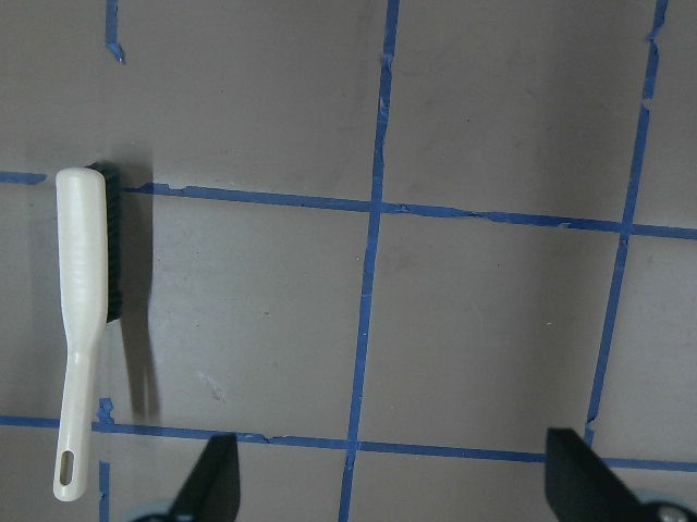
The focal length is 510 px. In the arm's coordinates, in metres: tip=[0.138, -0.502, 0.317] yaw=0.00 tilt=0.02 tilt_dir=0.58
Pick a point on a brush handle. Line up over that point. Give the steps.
Brush handle: pixel (81, 193)
Spot straight below the gripper: (358, 288)
Offset right in the image ≈ -0.224 m
Offset up in the image ≈ 0.094 m
Image right, in the arm's axes = (cos(yaw), sin(yaw)) = (cos(0.00), sin(0.00)) = (1.000, 0.000)
Image up, in the arm's axes = (-sin(yaw), cos(yaw)) = (0.000, 1.000)
Move = offset right × image right + offset up × image up = -0.224 × (1.000, 0.000) + 0.094 × (0.000, 1.000) = (-0.224, 0.094) m
Target = tip + move = (0.138, -0.502) + (-0.224, 0.094) = (-0.086, -0.408) m
Length of the move = √((-0.224)² + 0.094²) = 0.243 m
Already lined up (within 0.02 m)? 0.243 ≥ 0.02, so no
